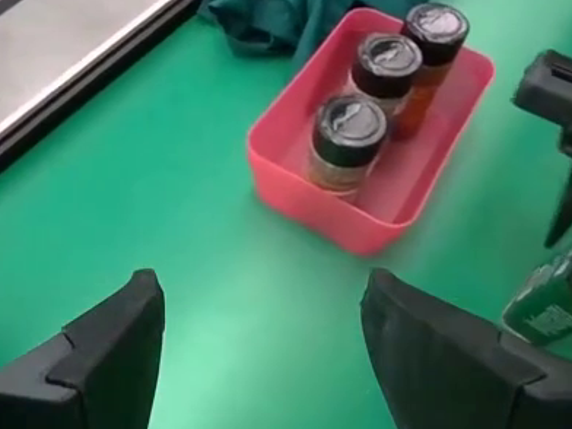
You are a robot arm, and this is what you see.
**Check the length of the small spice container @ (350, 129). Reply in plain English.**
The real-world length of the small spice container @ (350, 129) comes to approximately 0.063 metres.

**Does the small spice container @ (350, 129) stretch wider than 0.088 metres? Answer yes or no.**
no

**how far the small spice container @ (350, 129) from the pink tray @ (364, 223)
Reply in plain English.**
The small spice container @ (350, 129) and the pink tray @ (364, 223) sit about 0.066 metres from each other.

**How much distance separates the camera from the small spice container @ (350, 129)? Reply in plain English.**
The range from the camera to the small spice container @ (350, 129) is 0.287 metres.

